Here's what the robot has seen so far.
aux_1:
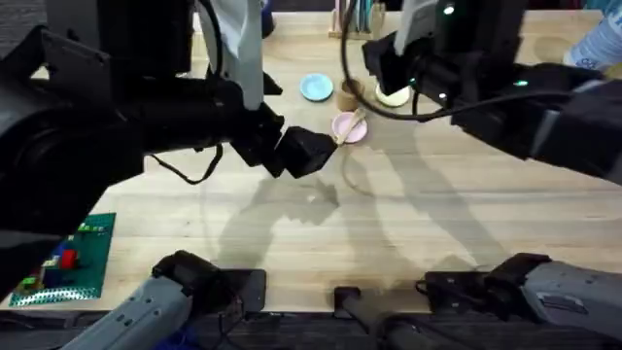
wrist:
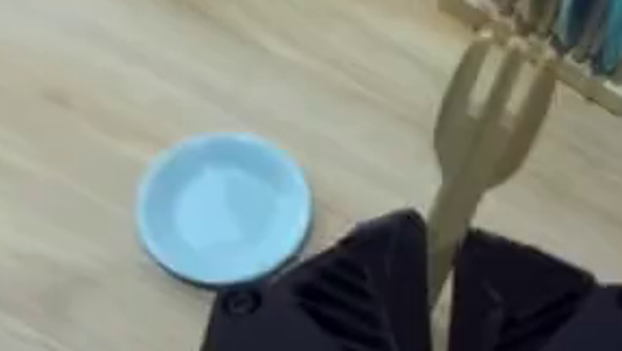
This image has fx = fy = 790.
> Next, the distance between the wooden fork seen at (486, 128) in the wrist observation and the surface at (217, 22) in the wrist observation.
around 0.29m
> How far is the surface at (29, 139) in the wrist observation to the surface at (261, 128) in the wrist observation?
around 0.11m
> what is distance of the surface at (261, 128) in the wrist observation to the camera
around 0.42m
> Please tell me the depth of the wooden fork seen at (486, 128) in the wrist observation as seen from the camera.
around 0.19m
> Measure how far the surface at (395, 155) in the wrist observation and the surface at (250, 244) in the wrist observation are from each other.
around 0.09m
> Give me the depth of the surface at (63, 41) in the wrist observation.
around 0.44m
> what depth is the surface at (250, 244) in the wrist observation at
around 0.38m
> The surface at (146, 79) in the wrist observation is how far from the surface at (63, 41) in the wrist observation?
around 0.05m
